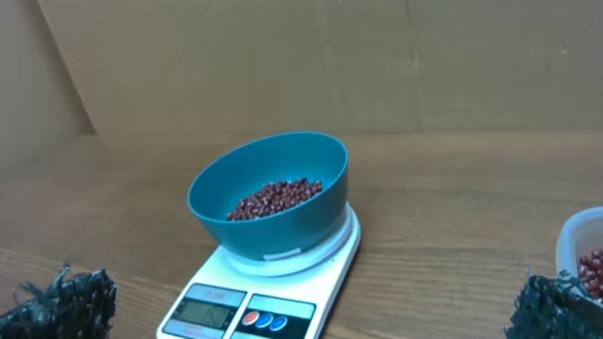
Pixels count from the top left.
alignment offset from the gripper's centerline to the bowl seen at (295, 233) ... Left 22 millimeters / down 156 millimeters.
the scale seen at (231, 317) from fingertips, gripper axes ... Left 80 millimeters / down 227 millimeters / forward 202 millimeters.
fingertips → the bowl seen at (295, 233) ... 282 millimeters.
